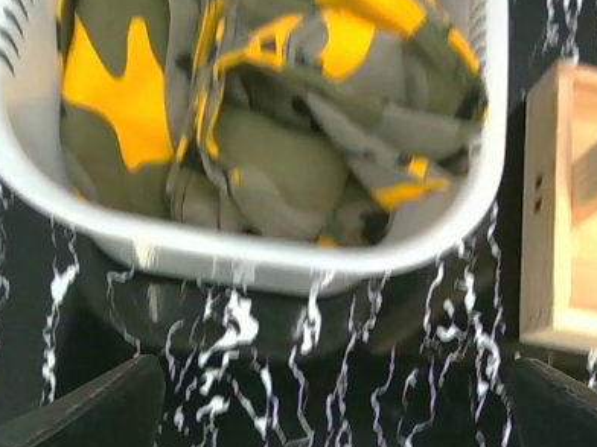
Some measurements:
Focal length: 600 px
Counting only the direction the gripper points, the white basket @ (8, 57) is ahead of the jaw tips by 20.2 cm.
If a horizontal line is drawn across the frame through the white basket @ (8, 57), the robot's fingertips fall below it.
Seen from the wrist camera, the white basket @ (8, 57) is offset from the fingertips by 17.3 cm to the left.
